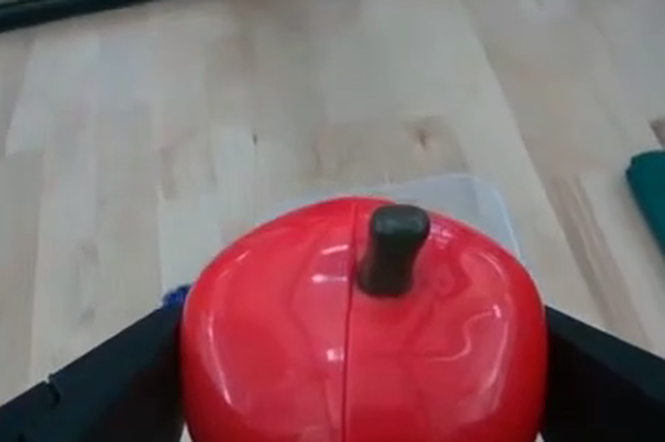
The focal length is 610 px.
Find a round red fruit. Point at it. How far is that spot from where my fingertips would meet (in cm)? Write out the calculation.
Where the fingertips would meet: at (366, 338), depth ~ 11.0 cm
Round red fruit: at (362, 366), depth ~ 7.7 cm
Ahead = object depth - fingertip depth = 7.7 - 11.0 = -3.3 cm
Right of the fingertips ~ -0.4 cm
Down from the fingertips ~ -0.2 cm
Total distance = sqrt(ahead**2 + right**2 + down**2) = sqrt((-3.3)**2 + (-0.4)**2 + (-0.2)**2) = 3.3 cm
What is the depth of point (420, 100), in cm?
46.7
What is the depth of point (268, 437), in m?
0.077
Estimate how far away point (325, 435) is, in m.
0.076
